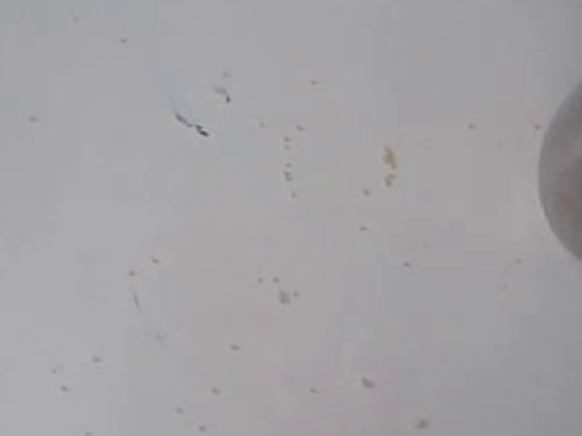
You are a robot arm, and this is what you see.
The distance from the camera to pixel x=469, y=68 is 35.7 centimeters.
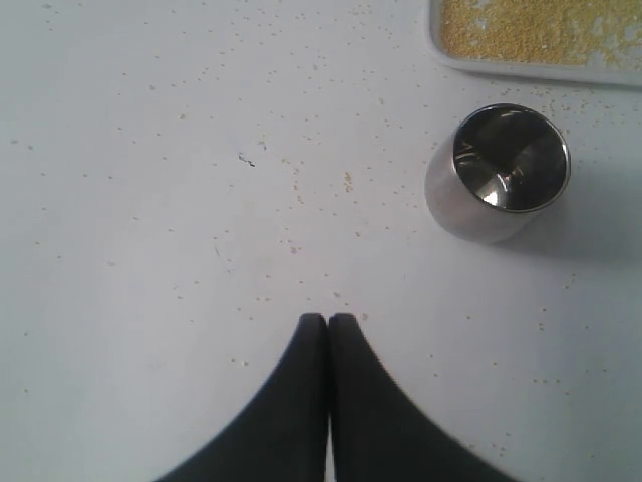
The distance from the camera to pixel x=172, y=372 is 30.4 centimeters.
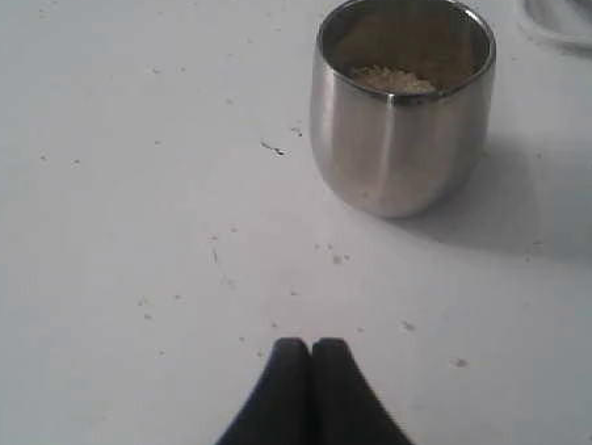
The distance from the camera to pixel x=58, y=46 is 37.3 centimeters.
